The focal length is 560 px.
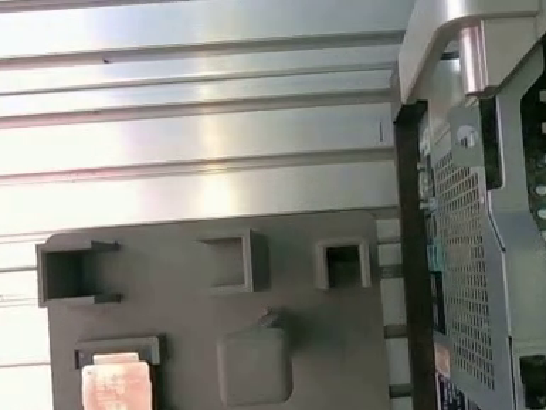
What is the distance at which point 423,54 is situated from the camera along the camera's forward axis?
0.252 m

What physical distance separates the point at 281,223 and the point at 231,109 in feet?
0.277

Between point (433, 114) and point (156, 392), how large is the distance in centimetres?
24.1

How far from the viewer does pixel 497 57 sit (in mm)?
209

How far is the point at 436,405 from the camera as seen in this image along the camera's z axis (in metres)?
0.339

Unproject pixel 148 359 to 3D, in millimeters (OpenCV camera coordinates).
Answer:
(-78, 98, 358)

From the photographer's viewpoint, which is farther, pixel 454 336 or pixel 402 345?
pixel 402 345

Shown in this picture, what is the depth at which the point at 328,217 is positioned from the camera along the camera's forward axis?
14.54 inches

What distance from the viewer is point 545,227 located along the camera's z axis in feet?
1.115

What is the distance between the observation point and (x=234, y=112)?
1.273 ft

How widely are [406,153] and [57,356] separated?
0.261 metres

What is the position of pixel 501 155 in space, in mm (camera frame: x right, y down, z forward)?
(91, -20, 217)

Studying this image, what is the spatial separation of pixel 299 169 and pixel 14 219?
0.193 m

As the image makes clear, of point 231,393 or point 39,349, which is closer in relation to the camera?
point 231,393

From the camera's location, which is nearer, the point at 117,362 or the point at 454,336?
the point at 454,336

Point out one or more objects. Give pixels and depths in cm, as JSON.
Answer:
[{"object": "cpu", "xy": [114, 392], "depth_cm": 35.4}]

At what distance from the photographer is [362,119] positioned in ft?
1.244

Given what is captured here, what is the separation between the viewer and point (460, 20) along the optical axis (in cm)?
21.4
